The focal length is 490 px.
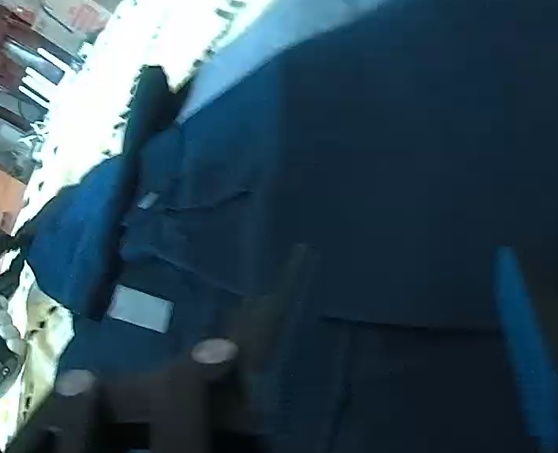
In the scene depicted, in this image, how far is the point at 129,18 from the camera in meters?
0.870

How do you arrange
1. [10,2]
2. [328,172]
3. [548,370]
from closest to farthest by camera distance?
[548,370] < [328,172] < [10,2]

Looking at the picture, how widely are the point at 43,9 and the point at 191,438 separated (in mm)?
1942

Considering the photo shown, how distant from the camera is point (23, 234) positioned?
47.6 centimetres

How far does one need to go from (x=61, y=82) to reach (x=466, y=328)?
5.928 ft

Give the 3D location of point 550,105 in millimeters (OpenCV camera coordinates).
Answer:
(96, -42, 149)

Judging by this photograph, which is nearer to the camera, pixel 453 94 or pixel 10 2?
pixel 453 94

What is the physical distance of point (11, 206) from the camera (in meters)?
1.338

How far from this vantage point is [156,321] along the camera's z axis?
0.927 feet

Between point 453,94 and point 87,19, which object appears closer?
point 453,94

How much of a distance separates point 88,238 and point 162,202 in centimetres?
7.8

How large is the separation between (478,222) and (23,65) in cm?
190.8

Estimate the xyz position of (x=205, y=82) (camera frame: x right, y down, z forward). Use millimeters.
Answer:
(-62, -111, 374)

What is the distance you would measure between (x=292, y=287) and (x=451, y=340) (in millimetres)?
68

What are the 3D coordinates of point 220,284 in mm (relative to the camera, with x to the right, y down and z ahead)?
(-30, 29, 247)

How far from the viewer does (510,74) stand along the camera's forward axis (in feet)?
0.549

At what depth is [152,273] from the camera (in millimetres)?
307

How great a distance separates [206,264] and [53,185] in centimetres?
53.5

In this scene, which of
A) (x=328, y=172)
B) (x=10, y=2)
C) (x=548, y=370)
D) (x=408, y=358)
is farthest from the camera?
(x=10, y=2)

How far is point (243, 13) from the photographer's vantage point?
1.419 feet

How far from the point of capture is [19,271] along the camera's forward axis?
0.450m

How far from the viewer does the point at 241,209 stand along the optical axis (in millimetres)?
256

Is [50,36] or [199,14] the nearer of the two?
[199,14]
